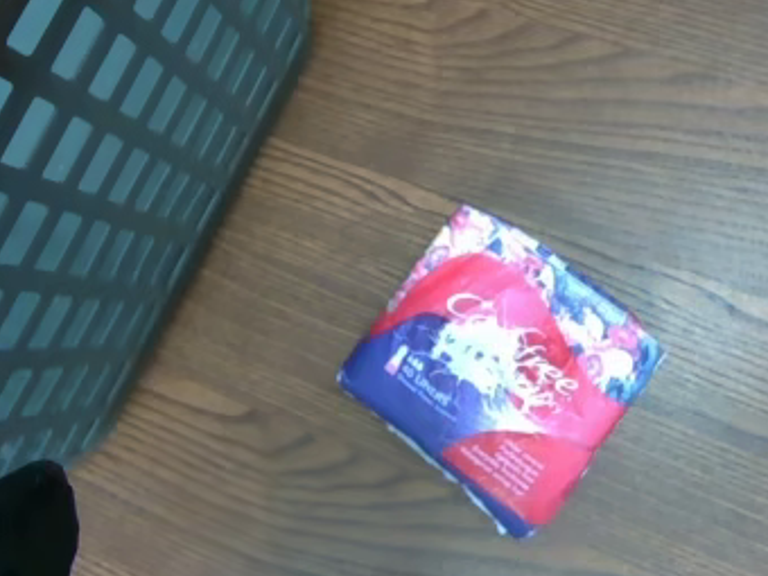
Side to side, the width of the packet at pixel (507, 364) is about 13.1 cm.
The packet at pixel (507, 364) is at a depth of 36.9 cm.
